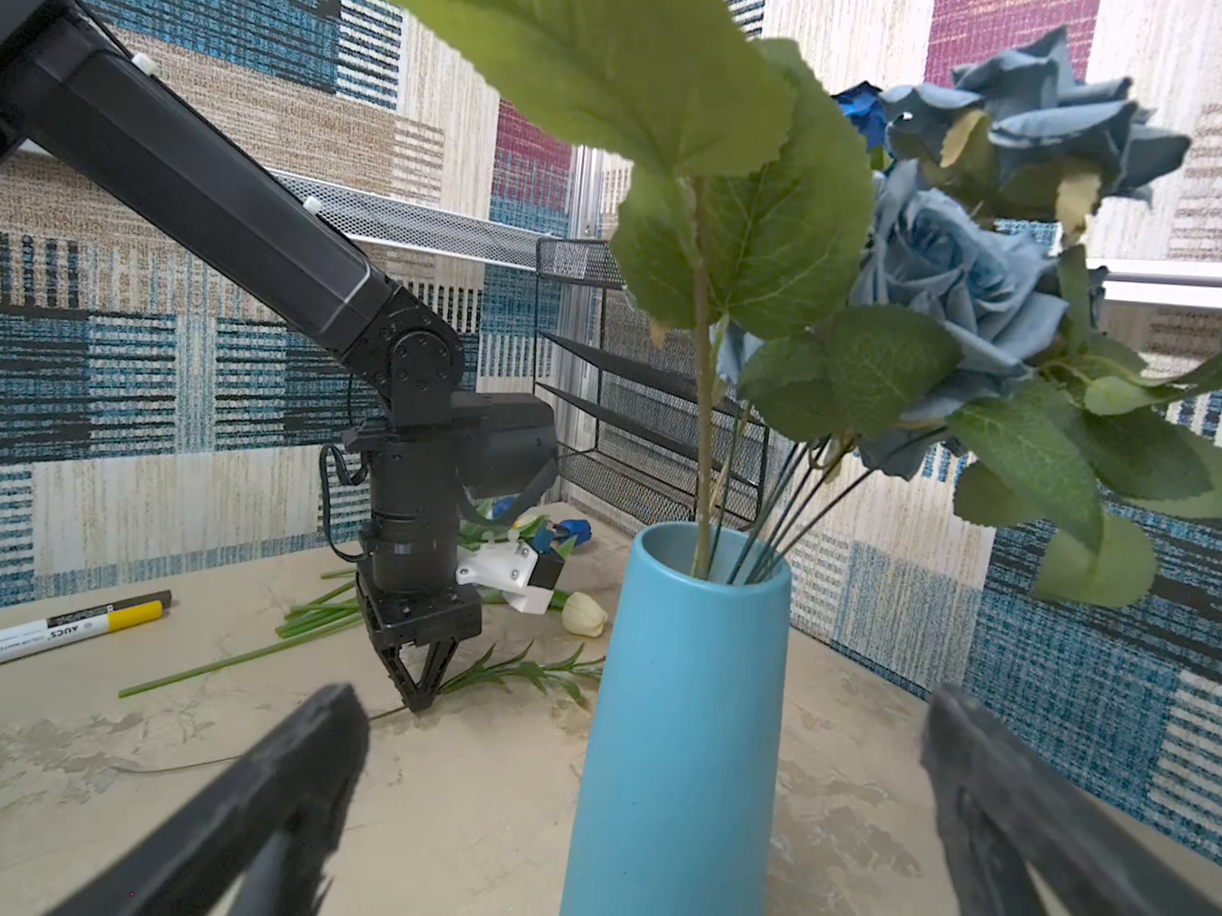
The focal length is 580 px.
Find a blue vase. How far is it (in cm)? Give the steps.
Location: (670, 832)
Edge pixels: (595, 716), (779, 734)
Size in the image = sqrt((779 - 595)**2 + (734 - 716)**2) = 185 px
True size ~ 7.8 cm
Depth = focal length * true size / size in the image = 580 * 7.8 / 185 = 24.5 cm
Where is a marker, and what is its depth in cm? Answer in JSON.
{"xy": [59, 635], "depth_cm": 47.2}
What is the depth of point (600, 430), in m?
0.91
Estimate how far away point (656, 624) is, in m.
0.23
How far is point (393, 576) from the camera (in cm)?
38.5
